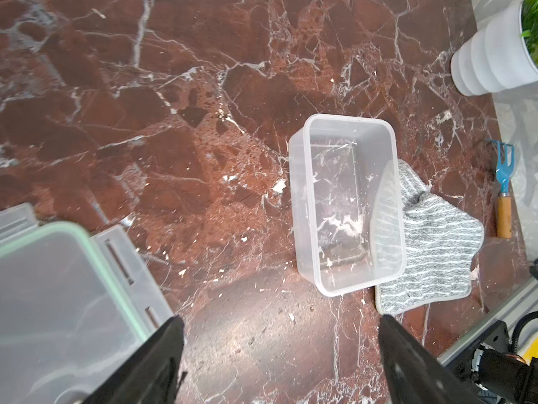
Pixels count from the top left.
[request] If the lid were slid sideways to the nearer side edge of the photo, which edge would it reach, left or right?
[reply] left
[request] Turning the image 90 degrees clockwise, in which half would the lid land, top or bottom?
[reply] top
